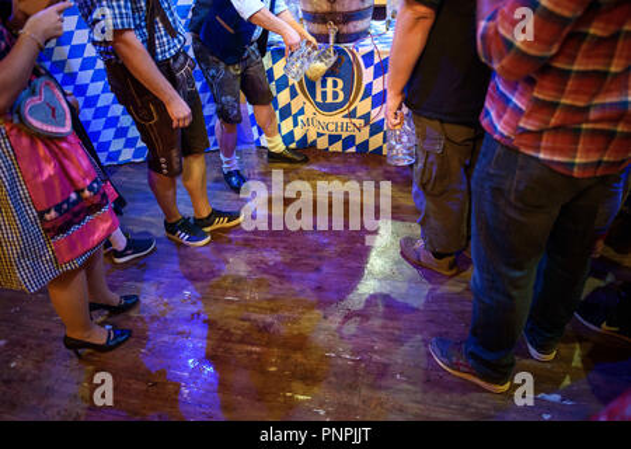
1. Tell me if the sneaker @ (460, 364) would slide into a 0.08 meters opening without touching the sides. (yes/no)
No
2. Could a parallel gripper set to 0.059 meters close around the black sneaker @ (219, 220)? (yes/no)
No
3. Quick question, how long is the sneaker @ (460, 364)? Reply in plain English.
0.32 meters.
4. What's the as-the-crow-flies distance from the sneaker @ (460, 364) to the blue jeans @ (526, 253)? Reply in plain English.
About 0.53 meters apart.
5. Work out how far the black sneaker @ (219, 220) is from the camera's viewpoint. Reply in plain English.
Roughly 2.63 meters.
